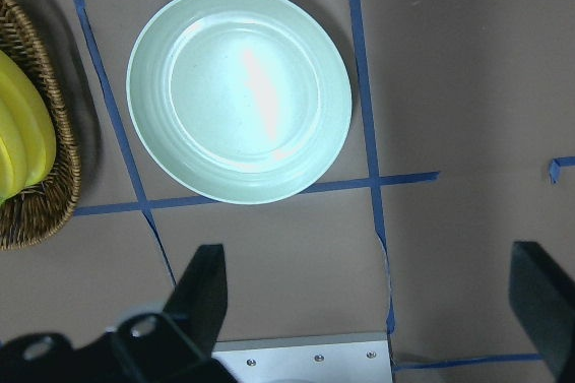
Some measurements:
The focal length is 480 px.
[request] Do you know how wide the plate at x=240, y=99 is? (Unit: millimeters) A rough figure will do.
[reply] approx. 195 millimeters
